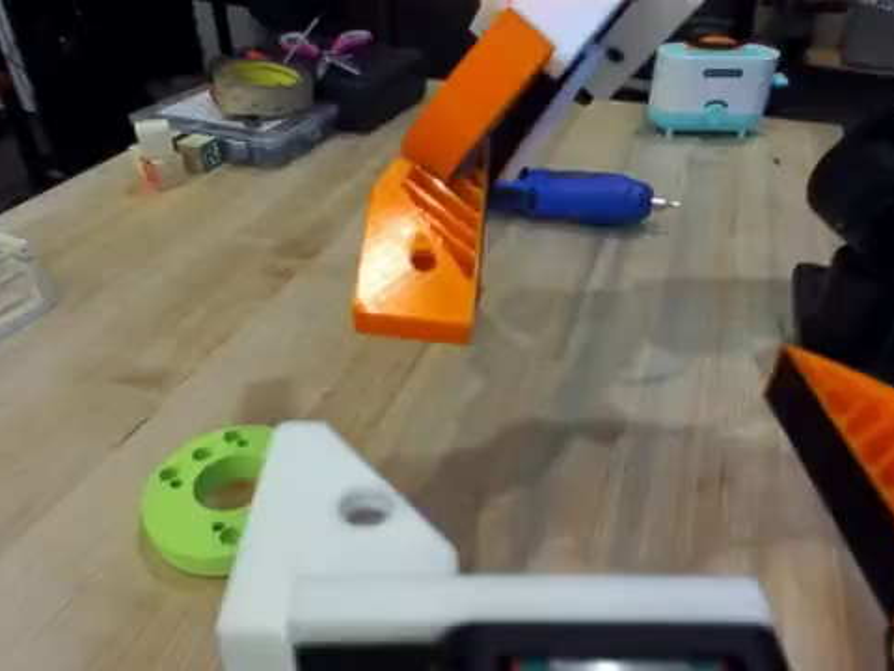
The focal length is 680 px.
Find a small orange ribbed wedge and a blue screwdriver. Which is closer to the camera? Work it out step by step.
Small orange ribbed wedge: pixel (419, 261), depth ≈ 21.2 cm
Blue screwdriver: pixel (582, 196), depth ≈ 59.7 cm
Compare the depths: 21.2 < 59.7
Closer: small orange ribbed wedge
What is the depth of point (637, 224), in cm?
62.3
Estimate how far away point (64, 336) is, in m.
0.483
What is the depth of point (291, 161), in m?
0.733
